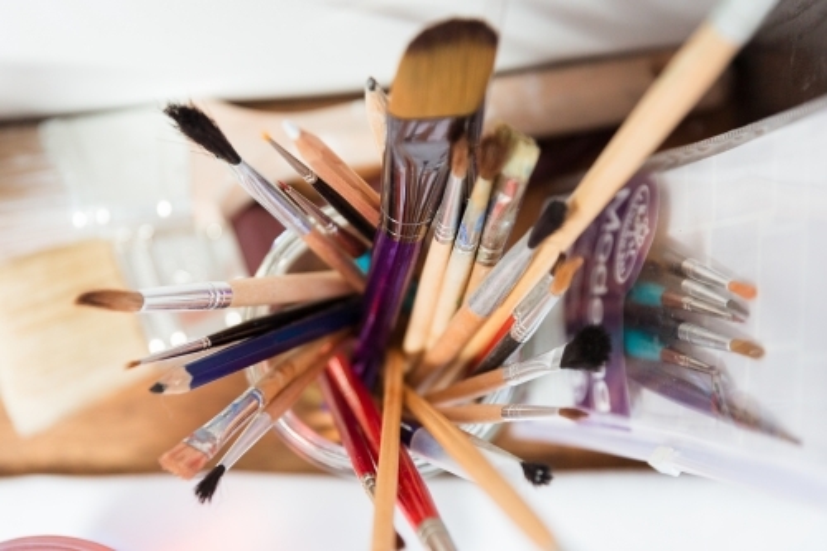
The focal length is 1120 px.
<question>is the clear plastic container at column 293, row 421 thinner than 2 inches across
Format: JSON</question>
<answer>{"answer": false}</answer>
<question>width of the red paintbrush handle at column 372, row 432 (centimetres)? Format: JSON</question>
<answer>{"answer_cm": 1.0}</answer>
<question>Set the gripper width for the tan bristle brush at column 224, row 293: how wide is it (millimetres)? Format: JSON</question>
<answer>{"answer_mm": 7}</answer>
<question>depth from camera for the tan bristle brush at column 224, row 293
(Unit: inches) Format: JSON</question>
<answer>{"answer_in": 12.8}</answer>
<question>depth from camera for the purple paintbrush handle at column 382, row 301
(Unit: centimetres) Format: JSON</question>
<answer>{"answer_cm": 35.3}</answer>
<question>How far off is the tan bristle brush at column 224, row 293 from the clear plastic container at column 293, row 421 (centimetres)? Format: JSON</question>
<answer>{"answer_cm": 5.6}</answer>
